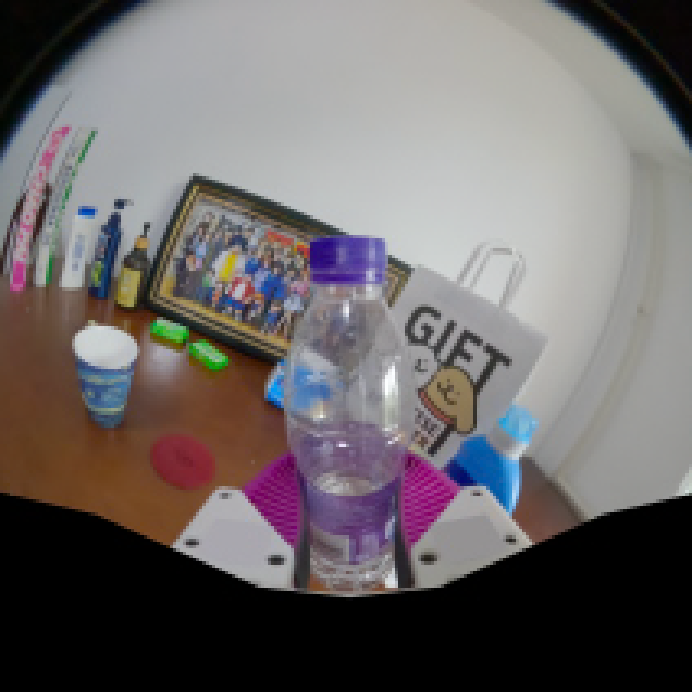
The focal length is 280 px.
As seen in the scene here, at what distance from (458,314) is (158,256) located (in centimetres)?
66.4

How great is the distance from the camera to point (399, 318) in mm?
562

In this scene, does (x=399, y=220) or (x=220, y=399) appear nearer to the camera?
(x=220, y=399)

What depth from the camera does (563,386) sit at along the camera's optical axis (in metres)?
0.954

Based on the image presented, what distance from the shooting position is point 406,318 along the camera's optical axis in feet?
1.806

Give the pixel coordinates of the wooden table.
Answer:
(83,465)

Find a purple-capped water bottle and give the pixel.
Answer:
(347,399)

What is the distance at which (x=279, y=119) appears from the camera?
54.3 centimetres

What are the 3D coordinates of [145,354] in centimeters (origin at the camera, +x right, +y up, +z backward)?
(-37.6, -1.8, -43.6)

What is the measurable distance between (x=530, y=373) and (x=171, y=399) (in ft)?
1.831

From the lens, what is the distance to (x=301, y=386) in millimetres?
97

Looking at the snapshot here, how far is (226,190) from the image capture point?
54.4 cm

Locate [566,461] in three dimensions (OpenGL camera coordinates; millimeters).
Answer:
(931, -504, -850)

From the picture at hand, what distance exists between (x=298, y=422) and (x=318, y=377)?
19 millimetres

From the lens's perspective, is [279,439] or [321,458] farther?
[279,439]

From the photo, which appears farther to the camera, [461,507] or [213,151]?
[213,151]

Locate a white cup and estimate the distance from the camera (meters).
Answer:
[109, 373], 0.221 meters

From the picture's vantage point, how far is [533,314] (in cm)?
82.1

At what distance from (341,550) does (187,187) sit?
723mm

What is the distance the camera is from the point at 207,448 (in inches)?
13.52
